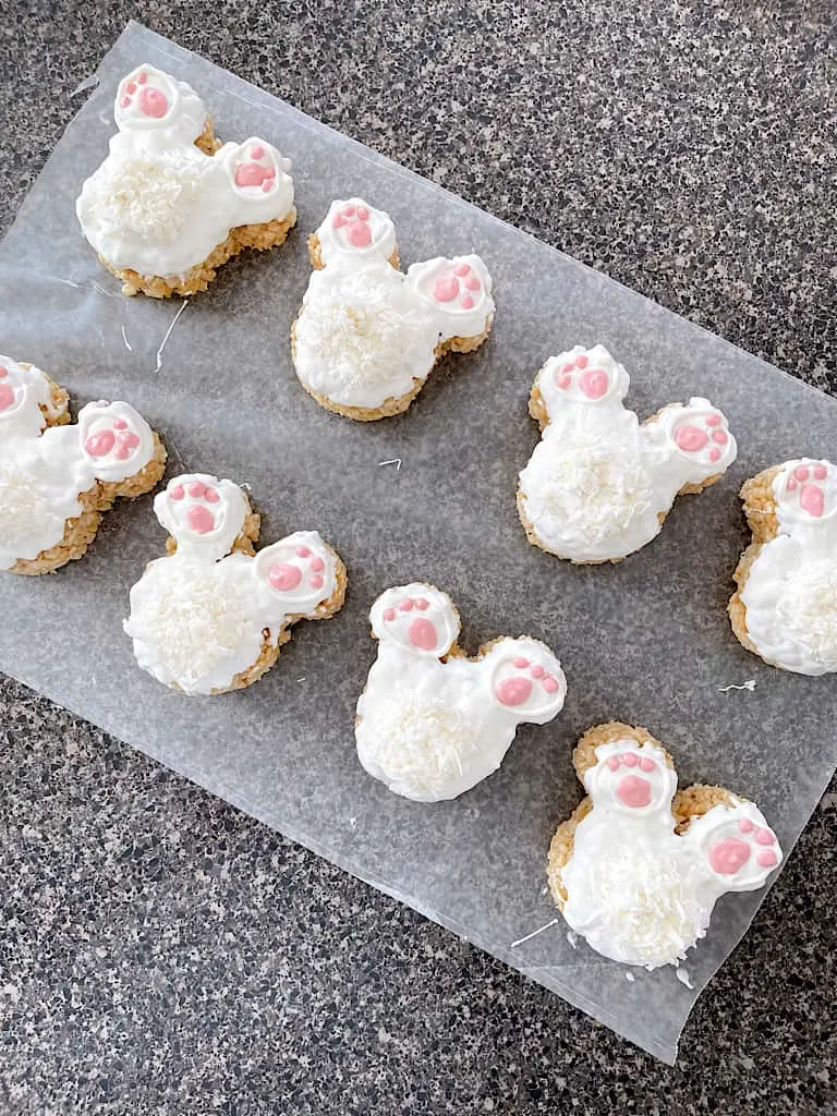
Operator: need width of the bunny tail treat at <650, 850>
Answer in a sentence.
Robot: Measured across, the bunny tail treat at <650, 850> comes to 7.3cm.
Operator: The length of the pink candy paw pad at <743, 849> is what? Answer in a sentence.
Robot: In real life, the pink candy paw pad at <743, 849> is about 2.3cm long.
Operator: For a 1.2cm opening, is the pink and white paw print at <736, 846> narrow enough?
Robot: No
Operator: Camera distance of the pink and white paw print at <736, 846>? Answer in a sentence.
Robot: The distance from the camera to the pink and white paw print at <736, 846> is 52.6cm.
